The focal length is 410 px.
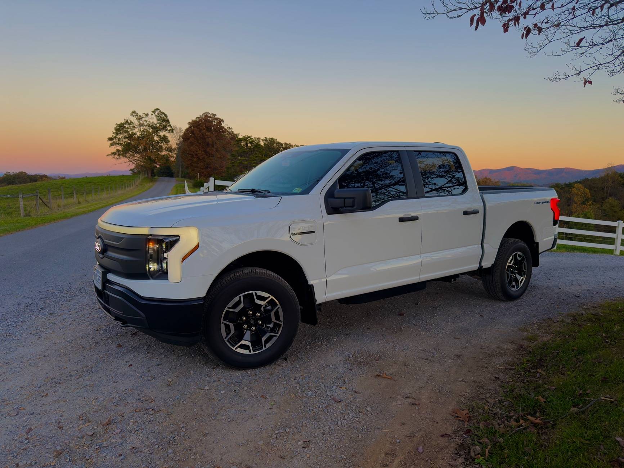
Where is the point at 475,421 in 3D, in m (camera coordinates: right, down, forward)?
(1.20, 1.38, 3.04)

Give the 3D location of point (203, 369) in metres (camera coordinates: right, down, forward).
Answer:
(-0.99, 1.24, 3.78)

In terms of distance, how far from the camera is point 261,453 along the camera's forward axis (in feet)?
8.84

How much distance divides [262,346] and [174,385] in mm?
812

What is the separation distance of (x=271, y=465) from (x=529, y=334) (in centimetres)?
351

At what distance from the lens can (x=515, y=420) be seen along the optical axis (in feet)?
9.85

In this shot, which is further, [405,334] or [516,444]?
[405,334]

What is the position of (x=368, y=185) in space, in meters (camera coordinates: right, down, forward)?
(0.60, -0.51, 4.38)

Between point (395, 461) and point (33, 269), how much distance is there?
762cm

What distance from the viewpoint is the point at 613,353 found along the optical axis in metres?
3.84

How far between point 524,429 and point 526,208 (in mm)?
3831

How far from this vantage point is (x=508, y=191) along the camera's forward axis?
591 cm

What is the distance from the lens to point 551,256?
35.0 ft

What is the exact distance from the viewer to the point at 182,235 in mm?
3312

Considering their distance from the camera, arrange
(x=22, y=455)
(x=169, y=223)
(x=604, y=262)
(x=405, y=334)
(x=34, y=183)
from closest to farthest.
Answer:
(x=22, y=455) < (x=169, y=223) < (x=405, y=334) < (x=604, y=262) < (x=34, y=183)

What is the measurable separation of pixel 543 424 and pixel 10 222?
17.2 m

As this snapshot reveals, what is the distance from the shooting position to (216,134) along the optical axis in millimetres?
50625

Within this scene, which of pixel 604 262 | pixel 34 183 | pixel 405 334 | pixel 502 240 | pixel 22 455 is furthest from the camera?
pixel 34 183

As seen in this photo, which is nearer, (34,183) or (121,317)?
(121,317)

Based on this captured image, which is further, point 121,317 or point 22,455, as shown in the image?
point 121,317

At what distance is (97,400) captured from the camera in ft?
10.7

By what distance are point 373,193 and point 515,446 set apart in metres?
2.56

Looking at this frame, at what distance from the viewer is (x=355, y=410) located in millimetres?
3188
